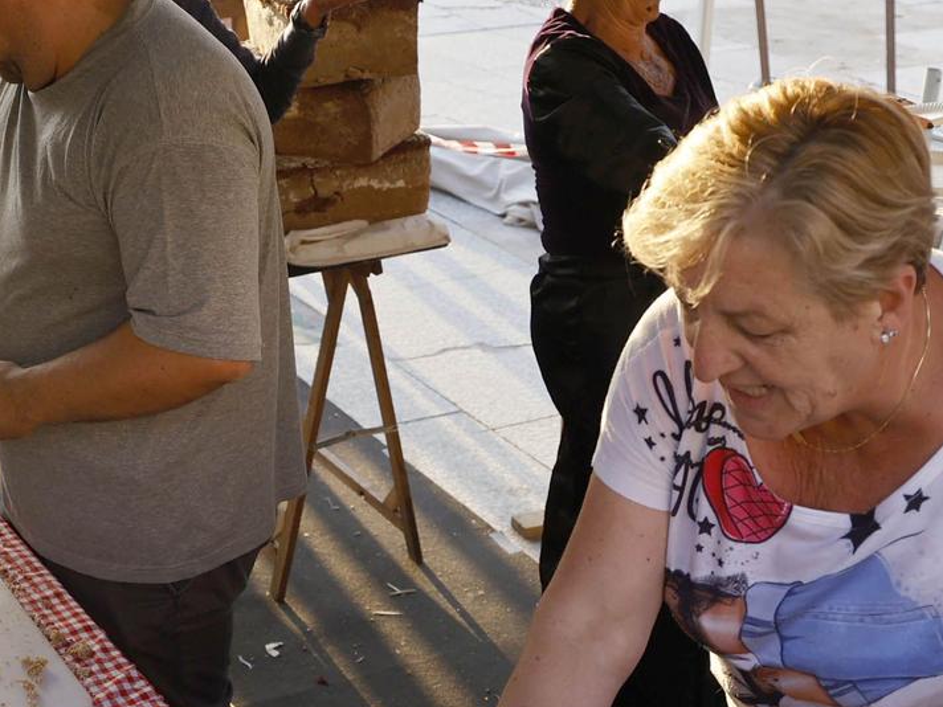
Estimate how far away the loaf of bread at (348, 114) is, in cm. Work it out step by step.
Edge pixels: (274, 130), (420, 116)
Physical span ≈ 38.9 cm
Span in the image = √((420 − 274)² + (130 − 116)²) = 147 px
Focal length ≈ 1680 px
Depth = focal length × physical span / span in the image = 1680 × 38.9 / 147 = 444.6 cm
